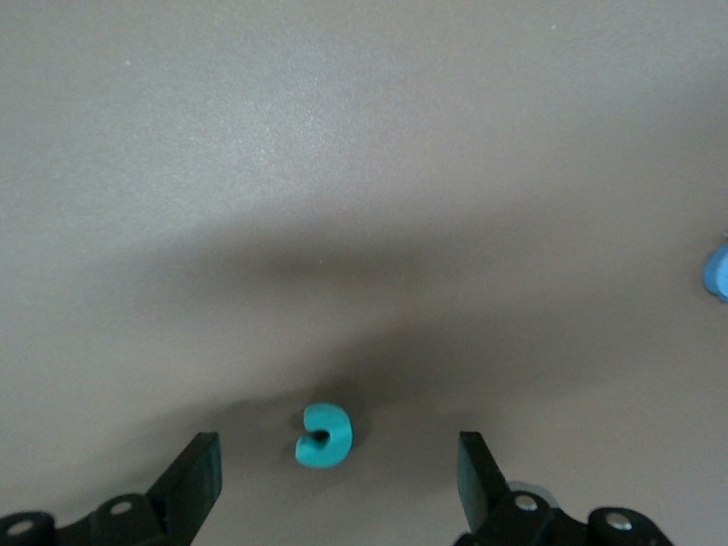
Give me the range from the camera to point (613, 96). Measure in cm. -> About 18.2 centimetres.
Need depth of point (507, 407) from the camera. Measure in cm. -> About 19.7 centimetres.
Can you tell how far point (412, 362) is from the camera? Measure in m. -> About 0.187 metres.
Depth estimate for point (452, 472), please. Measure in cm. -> About 19.8 centimetres.
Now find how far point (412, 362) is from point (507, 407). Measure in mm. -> About 51 millimetres.
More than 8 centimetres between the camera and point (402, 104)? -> Yep.
